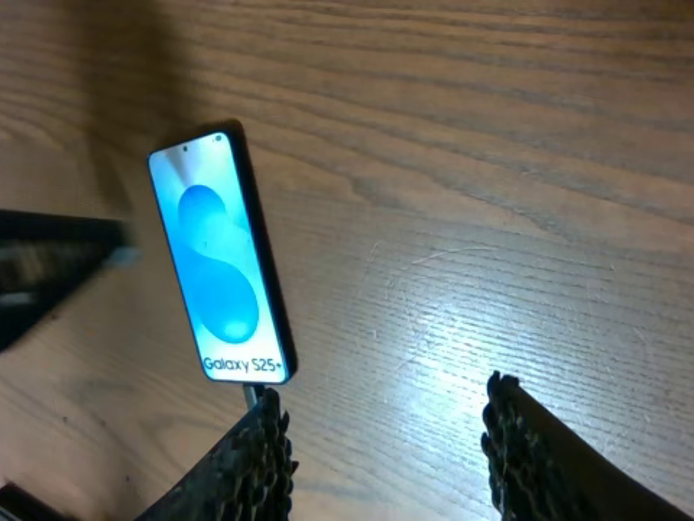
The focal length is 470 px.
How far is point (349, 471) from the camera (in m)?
0.295
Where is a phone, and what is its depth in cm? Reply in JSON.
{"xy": [200, 168], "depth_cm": 27.7}
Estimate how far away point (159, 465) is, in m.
0.383
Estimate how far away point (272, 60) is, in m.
0.249
